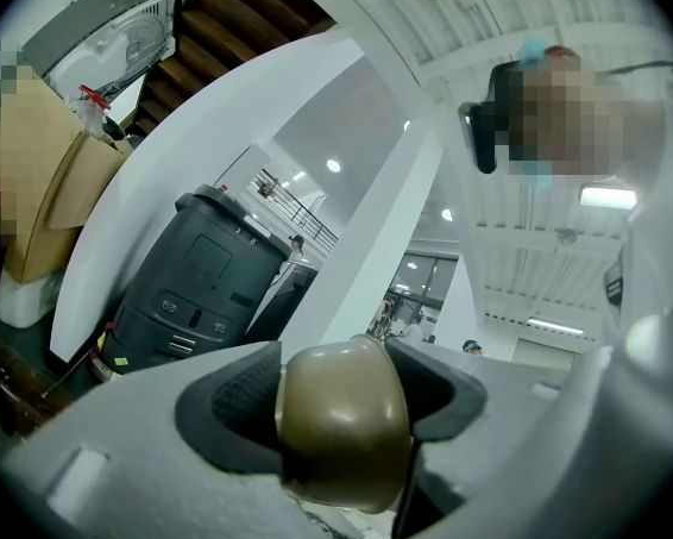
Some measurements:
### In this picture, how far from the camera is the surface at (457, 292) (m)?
4.92 m

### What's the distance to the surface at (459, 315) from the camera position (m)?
4.60 m

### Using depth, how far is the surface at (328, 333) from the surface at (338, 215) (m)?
6.44 m

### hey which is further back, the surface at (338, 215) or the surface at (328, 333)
the surface at (338, 215)

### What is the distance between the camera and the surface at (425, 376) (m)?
0.08 m

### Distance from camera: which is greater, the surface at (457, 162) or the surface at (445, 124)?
the surface at (457, 162)

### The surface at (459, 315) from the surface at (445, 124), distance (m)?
5.15 m

